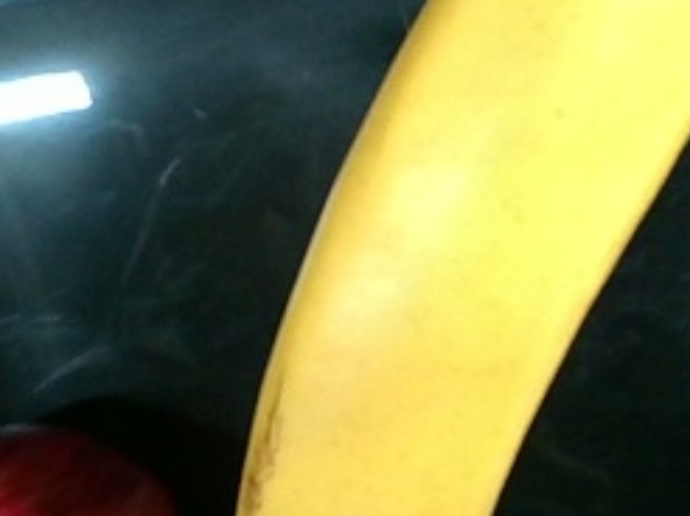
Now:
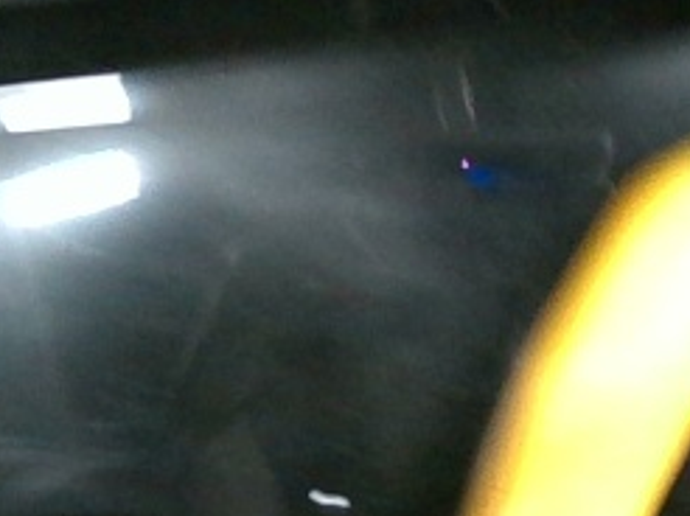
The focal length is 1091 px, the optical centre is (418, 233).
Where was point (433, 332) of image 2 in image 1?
hidden
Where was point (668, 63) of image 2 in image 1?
out of view
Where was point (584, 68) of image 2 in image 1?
out of view
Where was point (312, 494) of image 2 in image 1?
hidden
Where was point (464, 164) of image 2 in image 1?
hidden
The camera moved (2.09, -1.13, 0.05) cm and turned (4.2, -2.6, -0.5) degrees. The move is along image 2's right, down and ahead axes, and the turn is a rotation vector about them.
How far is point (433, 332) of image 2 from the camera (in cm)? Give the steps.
In image 1: hidden, so can't triangulate
Depth by eye ≈ 26.5 cm
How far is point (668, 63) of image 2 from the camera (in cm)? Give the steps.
In image 1: out of view, so can't triangulate
Depth by eye ≈ 25.6 cm
